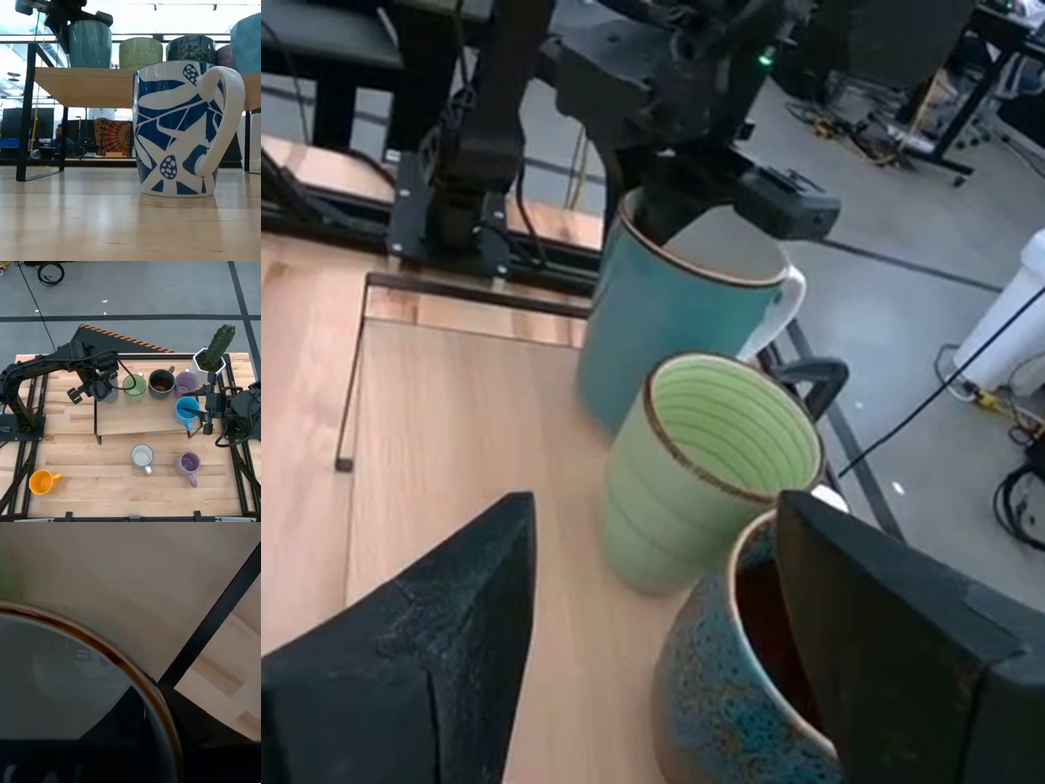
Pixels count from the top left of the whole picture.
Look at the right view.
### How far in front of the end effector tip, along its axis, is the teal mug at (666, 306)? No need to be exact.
Looks like 25 centimetres.

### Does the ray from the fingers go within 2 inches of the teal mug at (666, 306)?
yes

